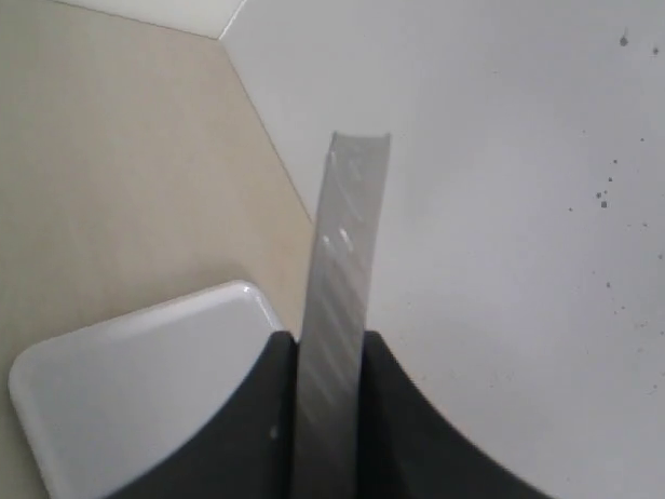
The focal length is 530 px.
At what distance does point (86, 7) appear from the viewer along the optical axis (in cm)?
69.5

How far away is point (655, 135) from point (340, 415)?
454 mm

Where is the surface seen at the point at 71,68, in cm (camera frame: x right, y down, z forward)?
(-30.7, -21.3, 62.2)

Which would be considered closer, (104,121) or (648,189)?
(648,189)

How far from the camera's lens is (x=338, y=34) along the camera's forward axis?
0.667m

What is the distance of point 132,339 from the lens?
0.484 metres

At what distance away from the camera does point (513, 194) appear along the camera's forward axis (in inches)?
20.97

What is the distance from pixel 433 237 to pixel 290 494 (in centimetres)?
52.4

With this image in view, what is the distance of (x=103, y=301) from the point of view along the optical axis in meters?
0.487

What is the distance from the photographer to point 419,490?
64 millimetres

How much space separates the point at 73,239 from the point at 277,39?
1.349ft

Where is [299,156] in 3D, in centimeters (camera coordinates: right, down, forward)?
(-4.6, -13.1, 73.8)

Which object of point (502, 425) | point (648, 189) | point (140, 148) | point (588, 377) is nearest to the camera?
point (648, 189)

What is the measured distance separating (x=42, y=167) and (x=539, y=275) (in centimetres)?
49.9

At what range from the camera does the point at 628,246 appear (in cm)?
46.8

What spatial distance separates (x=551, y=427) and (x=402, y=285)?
212 millimetres

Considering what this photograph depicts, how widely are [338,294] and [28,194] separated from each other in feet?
1.621

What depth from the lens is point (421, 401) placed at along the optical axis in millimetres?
89

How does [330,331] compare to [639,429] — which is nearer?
[330,331]

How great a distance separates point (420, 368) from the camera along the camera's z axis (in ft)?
2.078

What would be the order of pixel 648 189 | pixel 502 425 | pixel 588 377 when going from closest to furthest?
pixel 648 189
pixel 588 377
pixel 502 425

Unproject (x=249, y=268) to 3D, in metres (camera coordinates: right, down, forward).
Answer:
(-0.096, 0.022, 0.621)

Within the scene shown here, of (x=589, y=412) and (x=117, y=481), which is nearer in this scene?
(x=117, y=481)
